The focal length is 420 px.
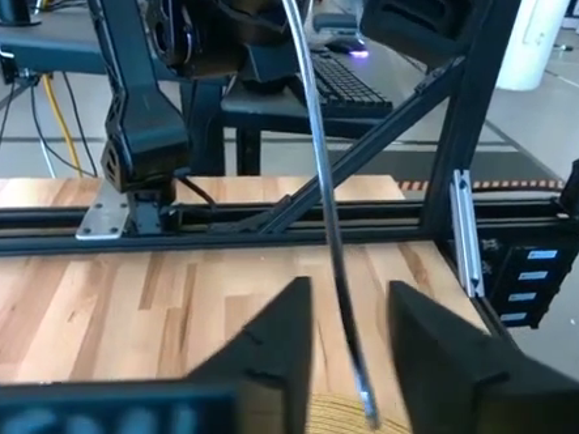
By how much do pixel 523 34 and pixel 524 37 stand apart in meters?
0.025

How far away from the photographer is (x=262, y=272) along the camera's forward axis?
1.612 ft

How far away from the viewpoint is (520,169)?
97.48 inches

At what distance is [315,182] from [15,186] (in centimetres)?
43.0

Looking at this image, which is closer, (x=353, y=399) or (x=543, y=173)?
(x=353, y=399)

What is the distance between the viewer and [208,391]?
0.036 metres

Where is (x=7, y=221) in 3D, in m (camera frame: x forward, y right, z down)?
(0.530, -0.340, 0.006)

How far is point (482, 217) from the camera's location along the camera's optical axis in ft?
1.958

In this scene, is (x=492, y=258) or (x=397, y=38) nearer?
(x=397, y=38)

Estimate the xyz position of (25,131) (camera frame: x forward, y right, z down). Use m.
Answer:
(2.628, -1.575, -0.512)

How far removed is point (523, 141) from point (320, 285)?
2889 mm

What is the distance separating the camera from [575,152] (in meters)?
2.731

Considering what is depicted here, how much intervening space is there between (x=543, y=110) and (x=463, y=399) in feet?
13.119

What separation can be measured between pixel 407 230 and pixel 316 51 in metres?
0.594

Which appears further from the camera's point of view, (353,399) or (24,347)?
(24,347)

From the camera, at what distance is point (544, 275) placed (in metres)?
0.596

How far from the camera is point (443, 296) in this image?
0.471 meters

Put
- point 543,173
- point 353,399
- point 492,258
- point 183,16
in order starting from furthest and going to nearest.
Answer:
1. point 543,173
2. point 492,258
3. point 353,399
4. point 183,16

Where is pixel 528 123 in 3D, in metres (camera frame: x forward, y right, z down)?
(3.109, 1.825, -0.712)

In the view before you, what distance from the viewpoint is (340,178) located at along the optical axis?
0.487 m

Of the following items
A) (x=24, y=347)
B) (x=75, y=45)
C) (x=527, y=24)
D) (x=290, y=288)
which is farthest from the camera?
(x=527, y=24)

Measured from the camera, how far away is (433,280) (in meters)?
0.491

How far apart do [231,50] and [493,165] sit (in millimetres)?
2578
